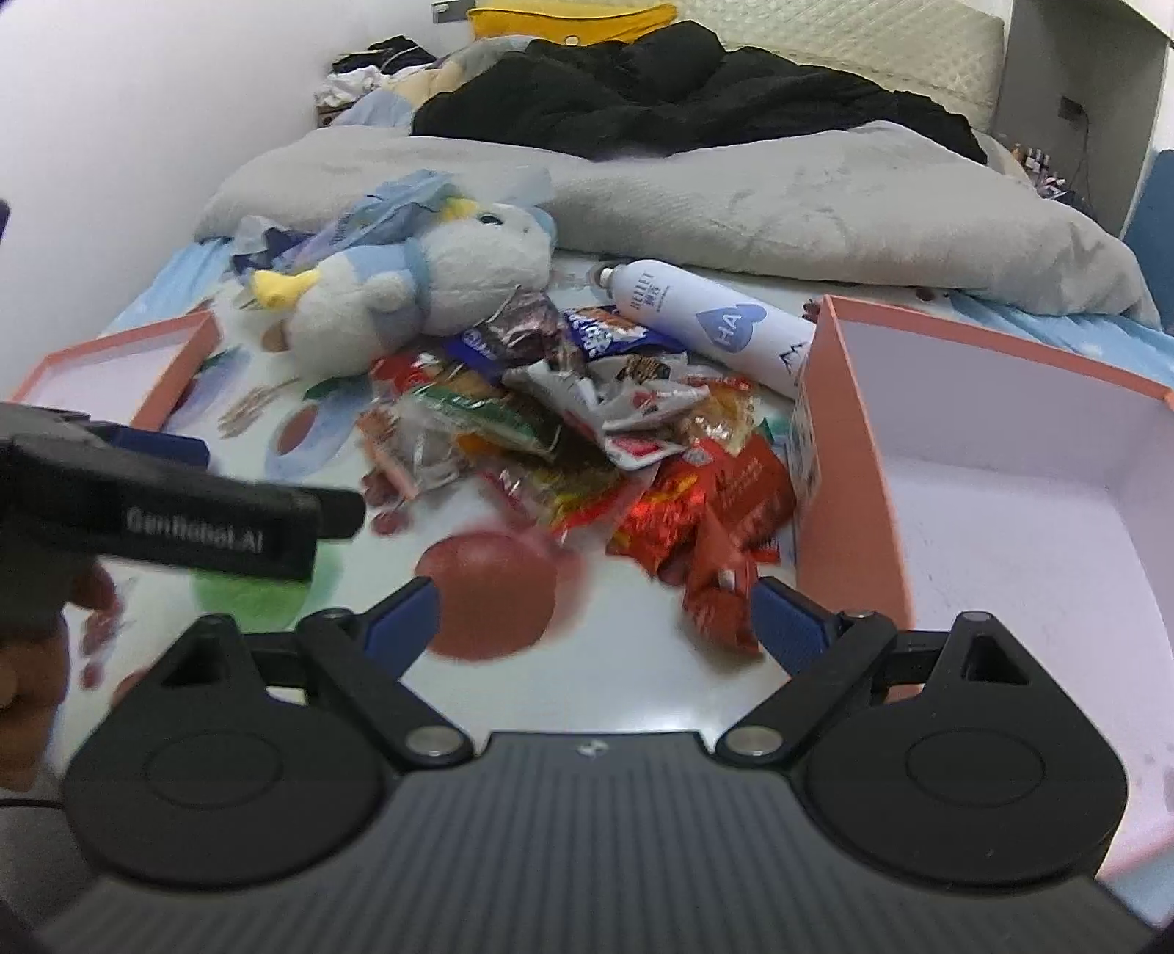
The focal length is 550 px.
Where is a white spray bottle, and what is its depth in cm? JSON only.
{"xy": [719, 323], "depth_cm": 38.6}
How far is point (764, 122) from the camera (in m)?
0.617
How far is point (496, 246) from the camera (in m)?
0.390
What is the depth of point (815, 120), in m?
0.627
